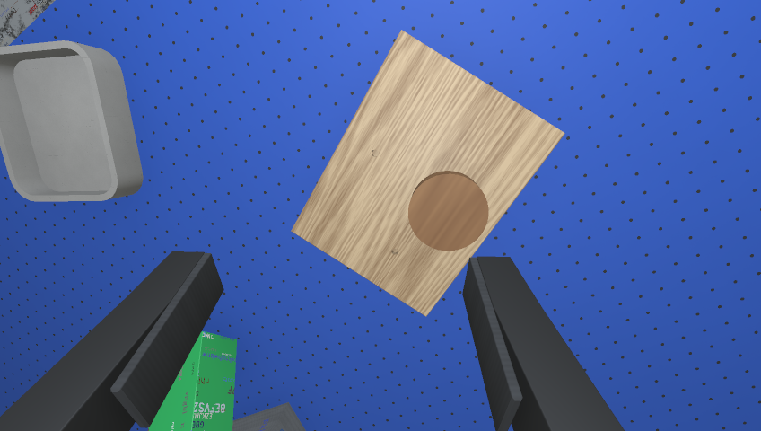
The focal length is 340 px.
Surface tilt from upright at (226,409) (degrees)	0
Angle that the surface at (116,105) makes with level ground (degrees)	90
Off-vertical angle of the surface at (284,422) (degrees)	0
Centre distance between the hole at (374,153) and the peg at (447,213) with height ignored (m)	0.055
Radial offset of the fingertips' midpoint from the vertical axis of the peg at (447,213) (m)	0.034
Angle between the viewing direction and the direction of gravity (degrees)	16
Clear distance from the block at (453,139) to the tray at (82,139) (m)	0.165
